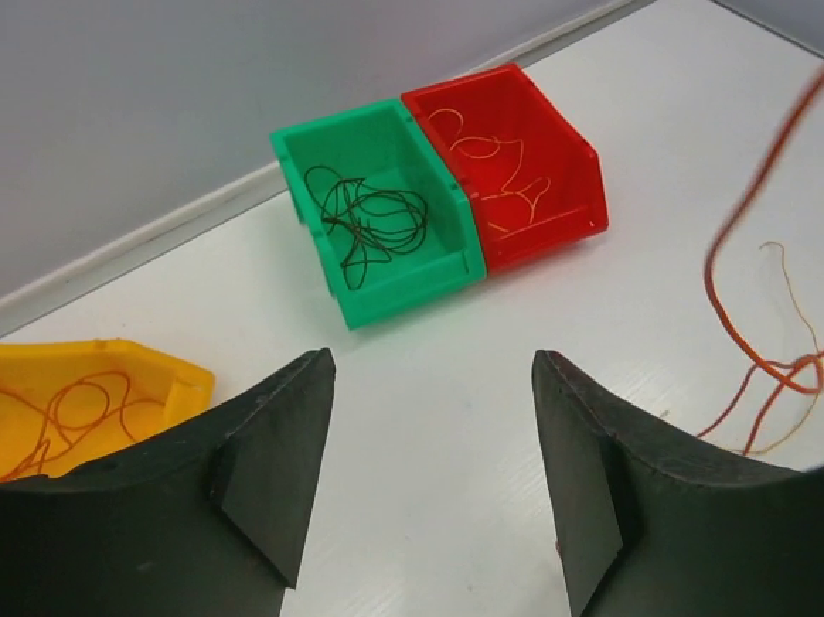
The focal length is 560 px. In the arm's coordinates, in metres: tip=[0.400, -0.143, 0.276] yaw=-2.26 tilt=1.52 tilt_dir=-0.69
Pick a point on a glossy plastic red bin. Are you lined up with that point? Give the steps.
Glossy plastic red bin: pixel (527, 171)
Where the gripper would land if lowered vertically: (449, 559)
Offset right in the image ~ 0.074 m
Offset up in the image ~ 0.342 m
Image right, in the arm's axes = (cos(yaw), sin(yaw)) = (cos(-2.26), sin(-2.26)) = (-0.636, -0.772)
Image up, in the arm's axes = (-sin(yaw), cos(yaw)) = (0.772, -0.636)
Move = offset right * image right + offset up * image up = 0.074 * (-0.636, -0.772) + 0.342 * (0.772, -0.636) = (0.217, -0.275) m
Target = tip + move = (0.400, -0.143) + (0.217, -0.275) = (0.617, -0.418) m
Distance to move = sqrt(0.217**2 + (-0.275)**2) = 0.350 m
Lined up (within 0.02 m)? 0.350 >= 0.02, so no
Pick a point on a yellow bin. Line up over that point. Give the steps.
Yellow bin: pixel (84, 401)
Where the gripper would land if lowered vertically: (449, 559)
Offset right in the image ~ -0.268 m
Offset up in the image ~ 0.102 m
Image right, in the arm's axes = (cos(yaw), sin(yaw)) = (cos(-2.26), sin(-2.26)) = (-0.636, -0.772)
Image up, in the arm's axes = (-sin(yaw), cos(yaw)) = (0.772, -0.636)
Move = offset right * image right + offset up * image up = -0.268 * (-0.636, -0.772) + 0.102 * (0.772, -0.636) = (0.249, 0.142) m
Target = tip + move = (0.400, -0.143) + (0.249, 0.142) = (0.649, -0.001) m
Distance to move = sqrt(0.249**2 + 0.142**2) = 0.287 m
Lined up already (within 0.02 m)? 0.287 >= 0.02, so no
